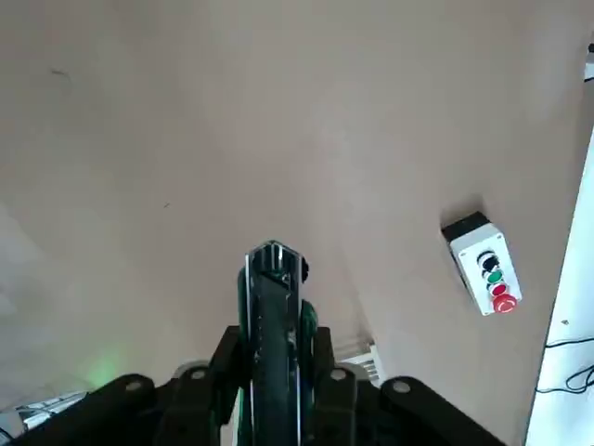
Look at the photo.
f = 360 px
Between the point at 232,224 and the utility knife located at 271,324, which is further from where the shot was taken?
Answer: the point at 232,224
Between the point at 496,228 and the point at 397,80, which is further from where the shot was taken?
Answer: the point at 496,228
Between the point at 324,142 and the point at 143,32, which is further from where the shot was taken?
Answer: the point at 324,142
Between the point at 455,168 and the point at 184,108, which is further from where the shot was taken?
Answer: the point at 455,168
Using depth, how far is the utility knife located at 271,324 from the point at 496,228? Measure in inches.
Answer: about 20.2 inches
